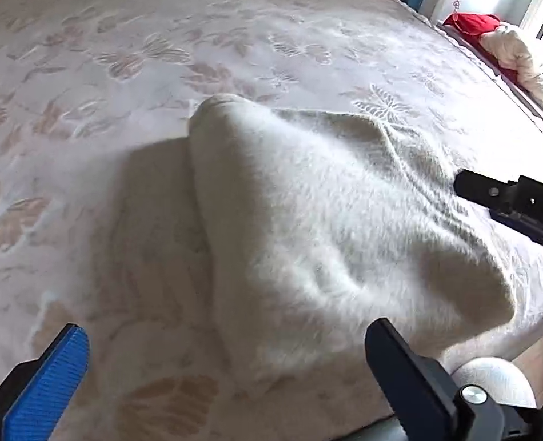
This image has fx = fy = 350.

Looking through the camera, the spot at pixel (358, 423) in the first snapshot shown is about two hundred forty-two millimetres away.
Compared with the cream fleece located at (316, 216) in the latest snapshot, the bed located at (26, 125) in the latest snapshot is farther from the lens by fifty-four millimetres.
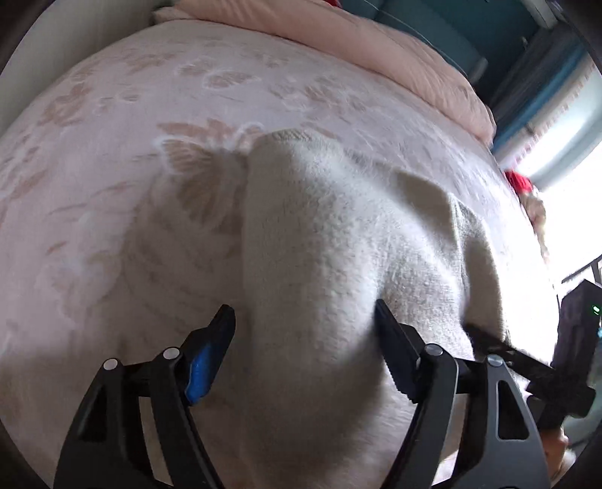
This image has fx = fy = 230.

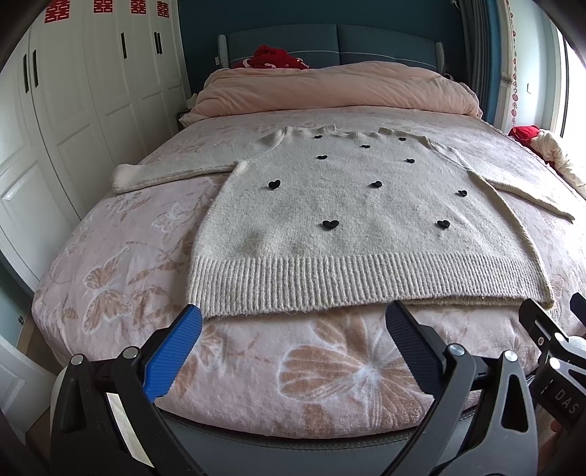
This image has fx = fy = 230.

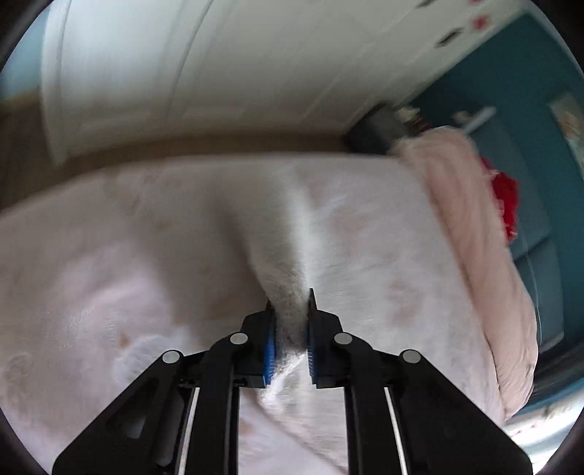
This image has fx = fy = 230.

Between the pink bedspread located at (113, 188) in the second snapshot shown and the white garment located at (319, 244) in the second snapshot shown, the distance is one hundred fifty-five millimetres.
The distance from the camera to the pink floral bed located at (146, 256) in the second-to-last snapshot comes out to two hundred fifty-seven millimetres.
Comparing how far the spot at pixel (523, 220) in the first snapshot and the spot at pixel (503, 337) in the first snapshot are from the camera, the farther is the spot at pixel (503, 337) in the first snapshot.
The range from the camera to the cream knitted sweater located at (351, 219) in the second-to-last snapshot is two hundred seventy-four millimetres.
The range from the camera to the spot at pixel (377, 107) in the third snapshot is nine hundred eight millimetres.
